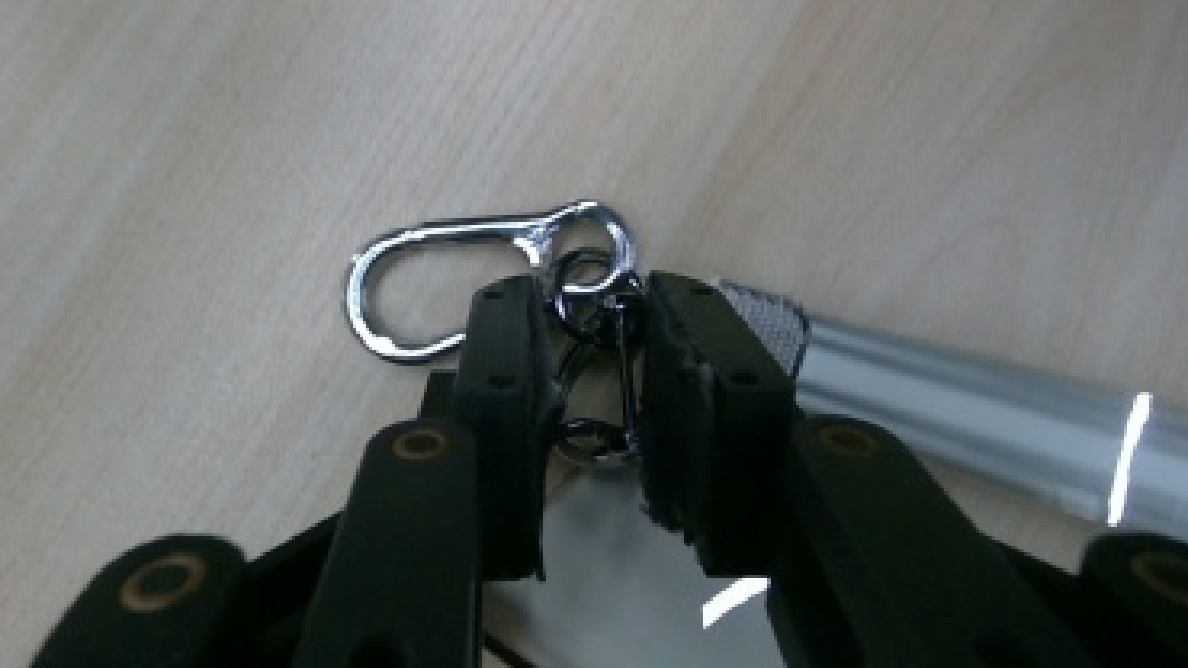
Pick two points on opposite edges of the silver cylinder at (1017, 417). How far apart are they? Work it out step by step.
Physical size: about 1.9 cm
Edge pixels: (1003, 480), (1028, 371)
Apparent size = sqrt((1028 - 1003)^2 + (480 - 371)^2) = 112 px
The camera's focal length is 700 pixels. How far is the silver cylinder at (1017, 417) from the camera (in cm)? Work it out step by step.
Depth = focal length * physical size / apparent size = 700 * 1.9 / 112 = 11.9 cm
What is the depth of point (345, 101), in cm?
11.7
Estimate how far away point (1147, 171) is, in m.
0.119
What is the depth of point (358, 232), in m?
0.115
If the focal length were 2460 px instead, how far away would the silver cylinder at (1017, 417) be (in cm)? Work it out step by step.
Depth = focal length * physical size / apparent size = 2460 * 1.9 / 112 = 41.7 cm
